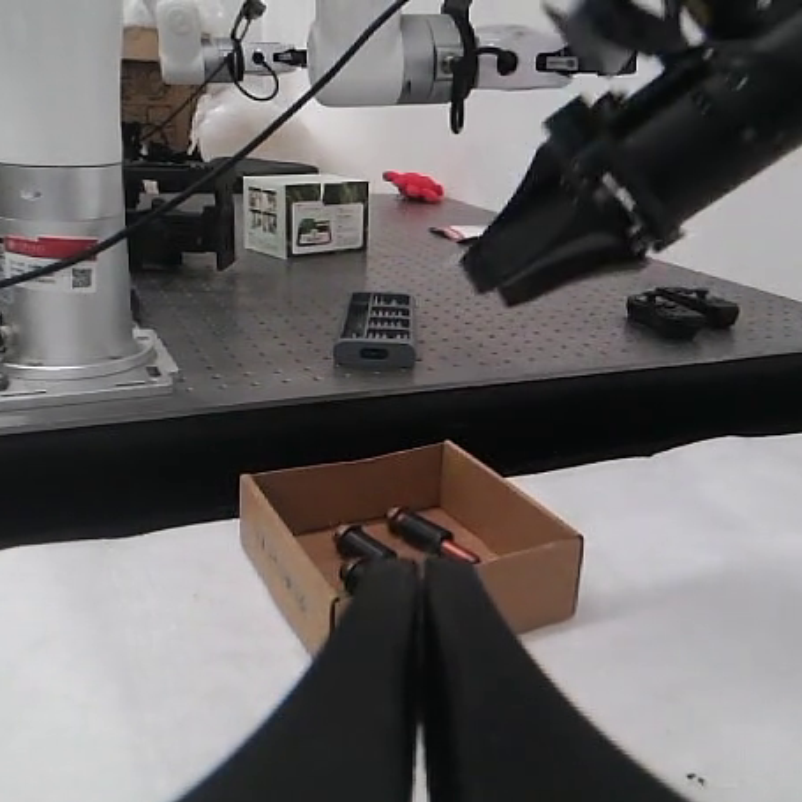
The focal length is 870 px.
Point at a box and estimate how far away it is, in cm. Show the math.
Position in the image: (519, 584)
Endpoints: (252, 562), (572, 527)
Size in pixels = sqrt((572 - 252)^2 + (562 - 527)^2) = 322 px
True size ≈ 17.9 cm
Depth = focal length * true size / size in pixels = 870 * 17.9 / 322 = 48.4 cm
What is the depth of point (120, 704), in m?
0.393
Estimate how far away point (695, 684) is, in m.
0.429
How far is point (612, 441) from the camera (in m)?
0.747
